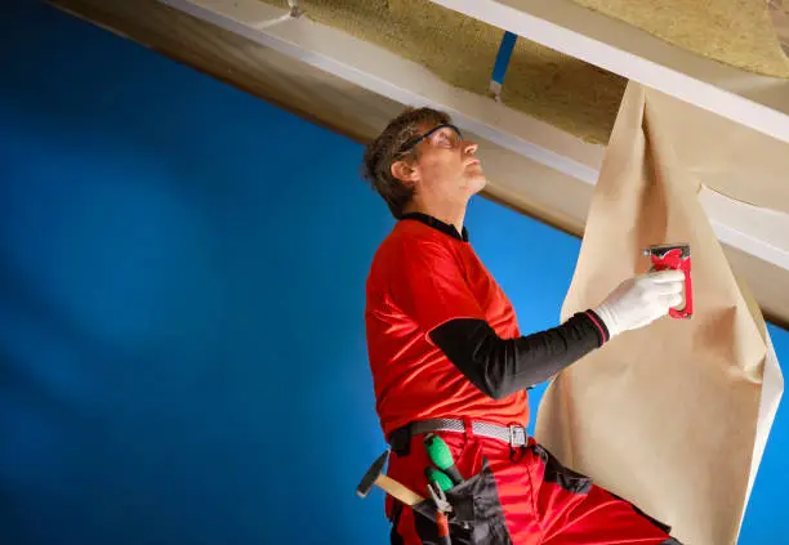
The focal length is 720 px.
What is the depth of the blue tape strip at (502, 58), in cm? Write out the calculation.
Endpoints: (511, 32), (495, 82)
True size ≈ 10.5 cm
Size in the image = √((511 - 495)² + (82 - 32)²) = 52 px
Depth = focal length × true size / size in the image = 720 × 10.5 / 52 = 145.4 cm
